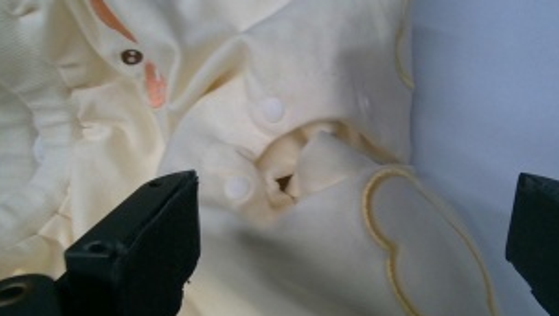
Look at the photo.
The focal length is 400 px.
Question: Is the spot at pixel <120, 296> nearer to the camera than the spot at pixel <460, 101>, or the other way round?
Answer: spot at pixel <120, 296>

Question: Is the spot at pixel <466, 212> nearer to the camera than the spot at pixel <92, 151>, or the other way round?
Answer: spot at pixel <466, 212>

Question: Is the spot at pixel <164, 4> nearer to the camera than the spot at pixel <122, 98>, or the other way round?
Answer: spot at pixel <164, 4>

Question: How far do you reckon the spot at pixel <164, 4> is from the spot at pixel <466, 212> (inches)? Round it.
Answer: 7

Question: What is the distance between the spot at pixel <333, 300> and the spot at pixel <92, 151>, measured point to point (inches)? Round it.
Answer: 7

